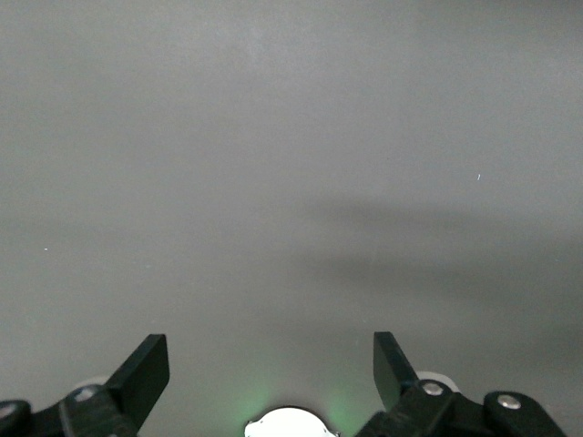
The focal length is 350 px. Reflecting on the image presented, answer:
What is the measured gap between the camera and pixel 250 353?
0.651 metres

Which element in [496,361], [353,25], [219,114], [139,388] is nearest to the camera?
[139,388]

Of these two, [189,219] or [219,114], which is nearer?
[219,114]

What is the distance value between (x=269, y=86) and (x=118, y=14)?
23.3cm

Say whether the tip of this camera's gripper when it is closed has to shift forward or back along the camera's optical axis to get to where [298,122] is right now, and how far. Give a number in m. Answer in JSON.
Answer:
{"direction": "forward", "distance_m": 0.353}

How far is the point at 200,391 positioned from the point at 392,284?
428 mm

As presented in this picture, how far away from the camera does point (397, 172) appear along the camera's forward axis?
528mm

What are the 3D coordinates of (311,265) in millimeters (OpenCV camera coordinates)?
(29, 71, 586)

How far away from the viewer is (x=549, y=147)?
499mm

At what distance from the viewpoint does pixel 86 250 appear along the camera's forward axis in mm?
613

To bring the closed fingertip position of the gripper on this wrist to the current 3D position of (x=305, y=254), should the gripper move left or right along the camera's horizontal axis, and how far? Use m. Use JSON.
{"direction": "right", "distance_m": 0.029}

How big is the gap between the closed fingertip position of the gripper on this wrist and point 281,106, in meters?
0.417

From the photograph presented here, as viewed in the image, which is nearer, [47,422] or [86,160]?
[47,422]

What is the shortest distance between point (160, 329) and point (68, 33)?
0.499 meters

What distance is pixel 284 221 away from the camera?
0.566 meters

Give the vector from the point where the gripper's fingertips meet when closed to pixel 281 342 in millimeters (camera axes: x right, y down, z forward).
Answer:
(-14, 155, 473)

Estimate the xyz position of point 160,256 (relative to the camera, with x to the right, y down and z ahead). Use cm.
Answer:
(-22.9, 5.8, 60.4)

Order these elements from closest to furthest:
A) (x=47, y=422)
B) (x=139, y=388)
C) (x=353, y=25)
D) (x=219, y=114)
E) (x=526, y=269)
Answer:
(x=47, y=422) < (x=139, y=388) < (x=353, y=25) < (x=219, y=114) < (x=526, y=269)

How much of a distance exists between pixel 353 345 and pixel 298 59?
477 millimetres

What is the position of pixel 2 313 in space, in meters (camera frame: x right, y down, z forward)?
(-0.557, 0.174, 0.668)

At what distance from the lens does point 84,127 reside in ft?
1.791

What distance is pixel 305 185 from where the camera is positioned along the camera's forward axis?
545 millimetres

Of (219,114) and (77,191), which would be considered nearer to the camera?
(219,114)

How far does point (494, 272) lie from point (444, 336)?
13.8cm

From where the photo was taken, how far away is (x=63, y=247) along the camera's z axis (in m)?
0.614

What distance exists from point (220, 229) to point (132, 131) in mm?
203

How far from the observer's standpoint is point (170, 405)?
70.6 cm
